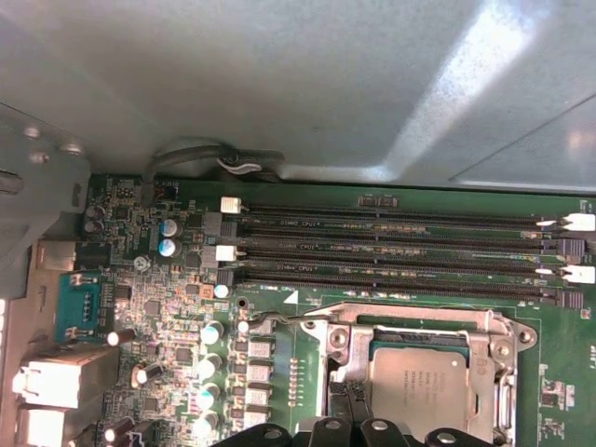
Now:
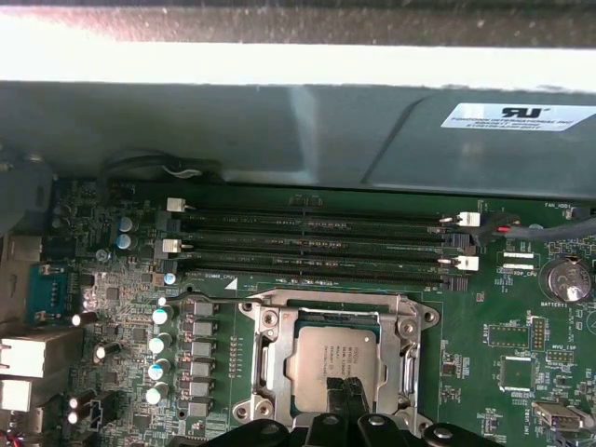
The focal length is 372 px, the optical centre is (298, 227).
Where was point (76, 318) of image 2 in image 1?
[113, 336]
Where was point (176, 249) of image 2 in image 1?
[232, 256]
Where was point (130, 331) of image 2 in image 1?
[173, 351]
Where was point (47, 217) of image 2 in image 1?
[79, 219]
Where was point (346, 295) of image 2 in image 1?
[426, 311]
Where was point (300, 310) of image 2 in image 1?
[375, 328]
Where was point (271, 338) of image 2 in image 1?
[339, 361]
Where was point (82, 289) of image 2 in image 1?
[117, 302]
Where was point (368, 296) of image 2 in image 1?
[452, 312]
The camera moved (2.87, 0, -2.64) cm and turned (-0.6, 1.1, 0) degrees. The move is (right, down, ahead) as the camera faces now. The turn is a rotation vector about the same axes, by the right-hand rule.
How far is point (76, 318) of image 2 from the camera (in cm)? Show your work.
In image 1: (113, 336)
Lens distortion: small
Without the rotation = (113, 336) rotated by (0.6, -1.1, 0) degrees = (105, 333)
Parallax in x = 105 - 76 = 29 px
Pixels from centre = 105 - 298 = -193 px
Depth = (focal length · move right - pixels from centre · move ahead) / parallax = (372 · 2.87 - (-193) · (-2.64)) / 29 = (1067.64 - 509.52) / 29 = 558.12 / 29 = 19.2 cm
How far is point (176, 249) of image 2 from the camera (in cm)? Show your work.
In image 1: (232, 256)
Lens distortion: small
Without the rotation = (232, 256) rotated by (0.6, -1.1, 0) degrees = (225, 252)
Parallax in x = 225 - 176 = 49 px
Pixels from centre = 225 - 298 = -73 px
Depth = (focal length · move right - pixels from centre · move ahead) / parallax = (372 · 2.87 - (-73) · (-2.64)) / 49 = (1067.64 - 192.72) / 49 = 874.92 / 49 = 17.9 cm
